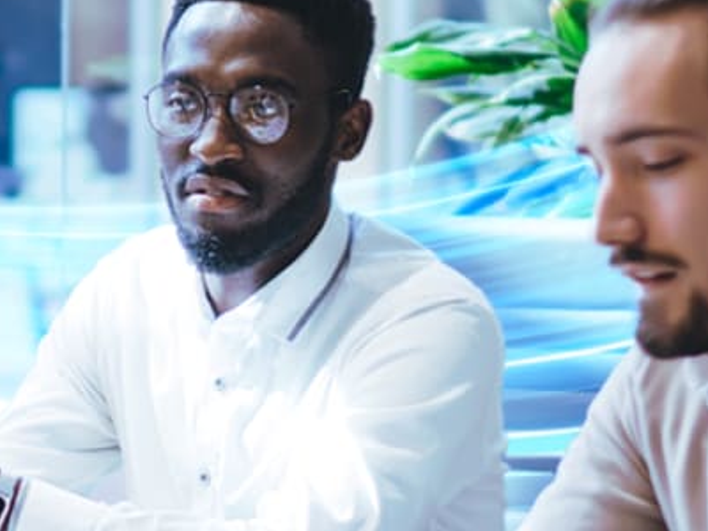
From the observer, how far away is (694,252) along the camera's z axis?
6.41ft

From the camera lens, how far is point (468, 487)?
9.25 feet

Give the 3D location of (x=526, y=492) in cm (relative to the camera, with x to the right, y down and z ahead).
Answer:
(21, 28, 293)

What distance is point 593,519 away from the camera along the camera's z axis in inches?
85.0

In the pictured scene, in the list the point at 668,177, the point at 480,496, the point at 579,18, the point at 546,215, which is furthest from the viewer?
the point at 546,215

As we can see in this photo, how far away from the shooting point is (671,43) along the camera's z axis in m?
1.96

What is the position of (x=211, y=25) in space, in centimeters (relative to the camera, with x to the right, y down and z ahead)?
(-18, -30, 295)

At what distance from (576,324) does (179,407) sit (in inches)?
73.0

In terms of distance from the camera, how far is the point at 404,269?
9.51 ft

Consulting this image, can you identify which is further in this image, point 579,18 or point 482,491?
point 579,18

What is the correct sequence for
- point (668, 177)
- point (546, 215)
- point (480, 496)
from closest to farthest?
point (668, 177), point (480, 496), point (546, 215)

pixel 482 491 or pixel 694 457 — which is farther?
pixel 482 491

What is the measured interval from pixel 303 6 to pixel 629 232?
1.09 metres

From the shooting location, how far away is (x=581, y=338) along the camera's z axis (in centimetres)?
470

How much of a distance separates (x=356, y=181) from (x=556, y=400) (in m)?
0.60

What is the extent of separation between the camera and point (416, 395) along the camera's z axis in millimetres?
2698

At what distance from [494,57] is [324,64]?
85 centimetres

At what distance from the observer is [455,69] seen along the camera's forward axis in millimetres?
3824

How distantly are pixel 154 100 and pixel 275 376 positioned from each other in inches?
15.8

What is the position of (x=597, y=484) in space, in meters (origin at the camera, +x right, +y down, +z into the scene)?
(0.22, 0.20, 2.16)

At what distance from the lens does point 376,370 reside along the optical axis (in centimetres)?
273

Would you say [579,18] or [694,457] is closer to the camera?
[694,457]

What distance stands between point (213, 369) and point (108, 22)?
2.14 metres
